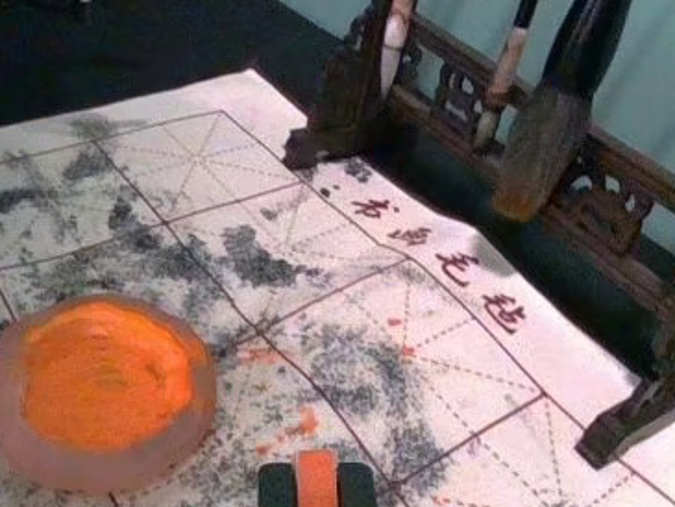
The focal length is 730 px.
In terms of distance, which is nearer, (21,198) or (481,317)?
(481,317)

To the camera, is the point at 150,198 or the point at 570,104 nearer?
the point at 570,104

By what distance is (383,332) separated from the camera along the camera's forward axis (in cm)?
35.8

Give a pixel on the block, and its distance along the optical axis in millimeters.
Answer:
(315, 480), 151 millimeters

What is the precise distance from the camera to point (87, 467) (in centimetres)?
27.1

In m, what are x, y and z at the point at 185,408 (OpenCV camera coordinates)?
(-0.063, 0.064, 0.296)

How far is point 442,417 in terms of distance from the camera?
1.081ft

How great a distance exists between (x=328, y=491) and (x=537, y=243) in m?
0.32

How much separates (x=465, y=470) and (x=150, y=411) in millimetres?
133

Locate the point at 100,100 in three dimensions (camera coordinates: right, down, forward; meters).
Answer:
(-0.168, -0.108, 0.504)

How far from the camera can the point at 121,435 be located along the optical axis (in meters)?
0.28

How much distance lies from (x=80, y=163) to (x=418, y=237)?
0.21m

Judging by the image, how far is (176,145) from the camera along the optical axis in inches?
18.66

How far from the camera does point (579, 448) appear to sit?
0.33 m

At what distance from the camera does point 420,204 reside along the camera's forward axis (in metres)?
0.46

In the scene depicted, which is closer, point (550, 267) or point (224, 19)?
point (550, 267)

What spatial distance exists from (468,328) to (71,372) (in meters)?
0.19

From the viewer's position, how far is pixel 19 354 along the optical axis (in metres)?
0.30
